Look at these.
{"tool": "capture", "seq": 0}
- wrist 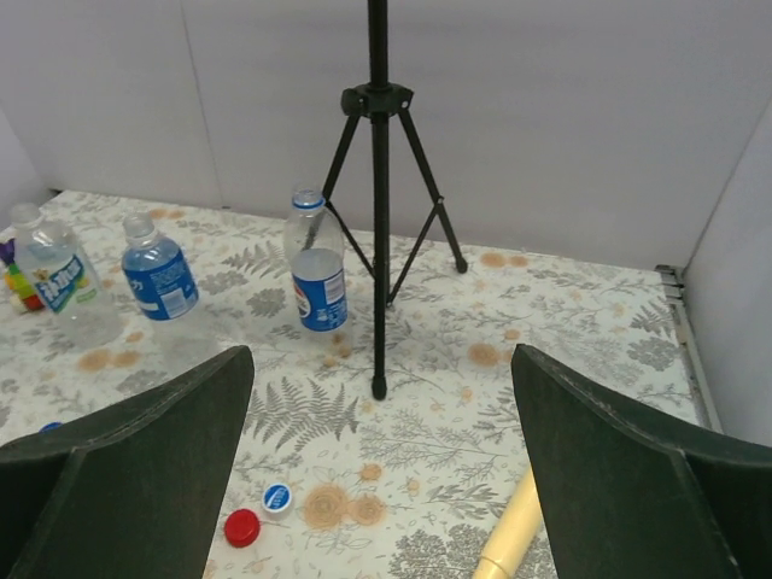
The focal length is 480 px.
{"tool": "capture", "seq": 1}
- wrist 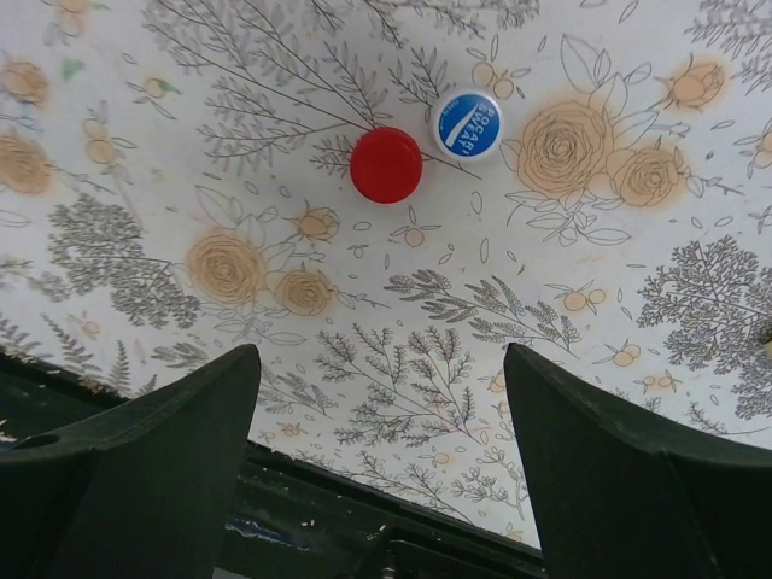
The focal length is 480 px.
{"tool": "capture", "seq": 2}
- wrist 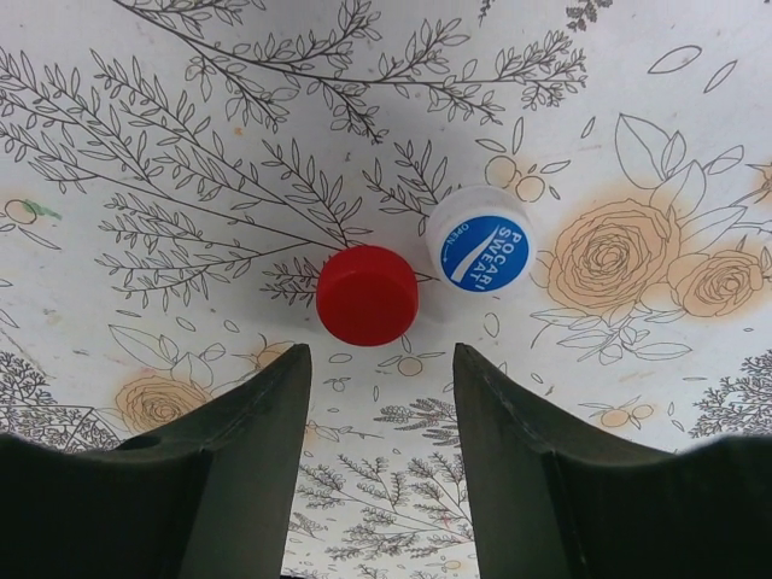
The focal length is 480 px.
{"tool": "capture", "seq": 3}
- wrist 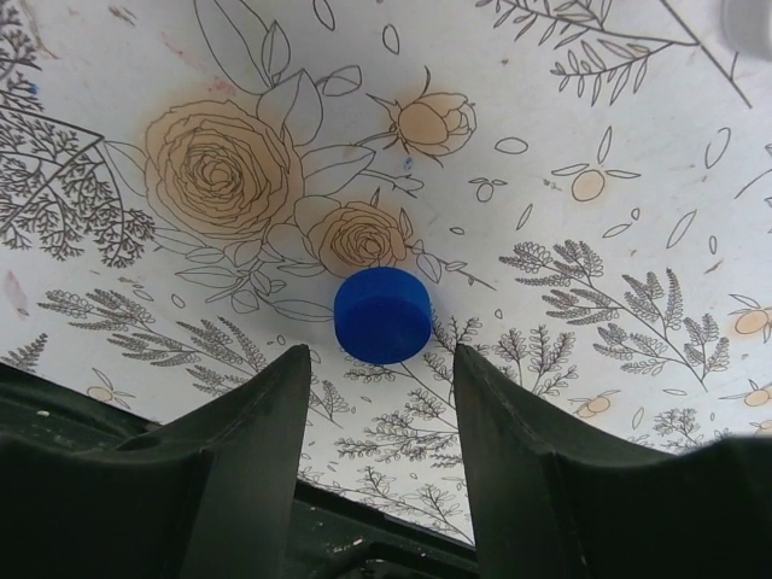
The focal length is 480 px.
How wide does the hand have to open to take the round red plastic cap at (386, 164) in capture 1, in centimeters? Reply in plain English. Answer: The round red plastic cap at (386, 164) in capture 1: about 3 cm.
